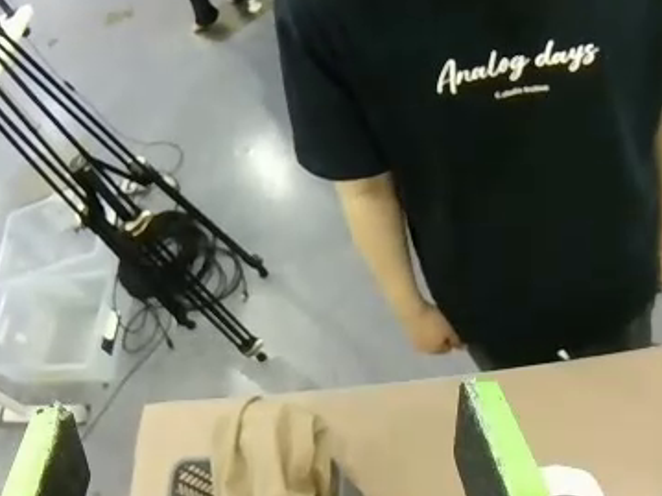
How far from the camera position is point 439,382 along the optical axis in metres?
0.860

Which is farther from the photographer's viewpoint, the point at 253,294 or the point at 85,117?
the point at 253,294

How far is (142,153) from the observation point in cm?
268.1

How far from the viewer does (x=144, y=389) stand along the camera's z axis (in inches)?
81.71

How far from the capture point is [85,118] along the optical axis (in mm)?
1503

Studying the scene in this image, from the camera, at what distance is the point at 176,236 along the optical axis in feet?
7.718

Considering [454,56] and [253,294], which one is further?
[253,294]

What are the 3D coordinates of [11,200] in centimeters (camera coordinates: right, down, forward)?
(-150.5, -22.6, 291.9)

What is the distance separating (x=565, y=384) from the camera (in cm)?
79.9

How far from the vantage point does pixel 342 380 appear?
1.870m

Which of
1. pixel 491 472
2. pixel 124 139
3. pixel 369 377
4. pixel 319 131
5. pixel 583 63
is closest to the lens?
pixel 491 472

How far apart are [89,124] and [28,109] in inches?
70.72

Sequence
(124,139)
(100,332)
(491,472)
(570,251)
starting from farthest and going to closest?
(124,139)
(100,332)
(570,251)
(491,472)

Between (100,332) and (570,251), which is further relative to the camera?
(100,332)

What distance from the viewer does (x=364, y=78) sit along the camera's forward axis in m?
0.605

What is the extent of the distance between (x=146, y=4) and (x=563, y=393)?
3.244 metres

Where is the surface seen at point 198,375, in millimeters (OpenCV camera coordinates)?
(-413, 399, 2042)

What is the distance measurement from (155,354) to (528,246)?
1.643m

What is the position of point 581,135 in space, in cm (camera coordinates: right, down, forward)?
(24.5, -10.9, 61.8)

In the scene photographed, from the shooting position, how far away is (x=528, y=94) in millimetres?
581

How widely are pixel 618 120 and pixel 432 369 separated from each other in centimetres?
127.9

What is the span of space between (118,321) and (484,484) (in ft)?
7.183

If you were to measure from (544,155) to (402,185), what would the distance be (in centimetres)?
17.2
